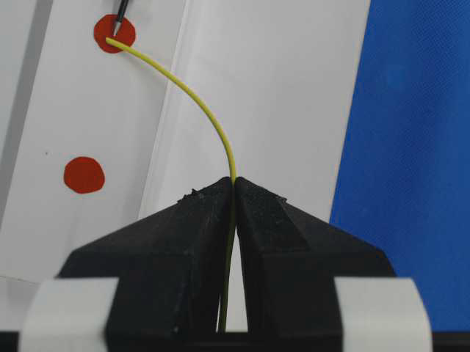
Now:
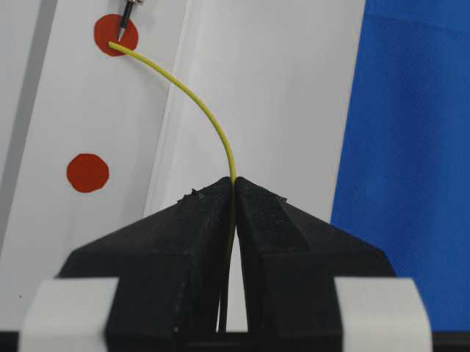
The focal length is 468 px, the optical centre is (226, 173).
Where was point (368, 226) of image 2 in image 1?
[382, 112]
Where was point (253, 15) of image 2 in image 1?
out of view
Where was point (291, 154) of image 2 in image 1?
[310, 38]
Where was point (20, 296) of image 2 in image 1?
[45, 154]
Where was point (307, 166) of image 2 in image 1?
[325, 50]
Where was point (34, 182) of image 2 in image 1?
[62, 42]
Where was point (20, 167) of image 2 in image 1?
[48, 28]
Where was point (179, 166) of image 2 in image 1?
[201, 43]
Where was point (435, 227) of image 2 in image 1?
[448, 115]
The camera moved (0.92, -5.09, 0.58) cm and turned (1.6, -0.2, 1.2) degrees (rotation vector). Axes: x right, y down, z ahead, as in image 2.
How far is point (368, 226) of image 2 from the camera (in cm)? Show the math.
In image 1: (382, 112)
Lens distortion: small
Corrected for the turn = (382, 112) rotated by (-1.6, 0.2, -1.2) degrees = (382, 122)
Parallax in y = 122 − 226 = -104 px
Pixels from centre = 122 − 173 = -51 px
Depth = (focal length × move down − pixels from centre × move ahead) / parallax = (468 × (-5.09) − (-51) × 0.58) / (-104) = (-2382.12 − (-29.58)) / (-104) = -2352.54 / (-104) = 22.6 cm
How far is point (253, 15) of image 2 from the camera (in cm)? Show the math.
In image 1: out of view, so can't triangulate
Depth by eye ≈ 21.9 cm
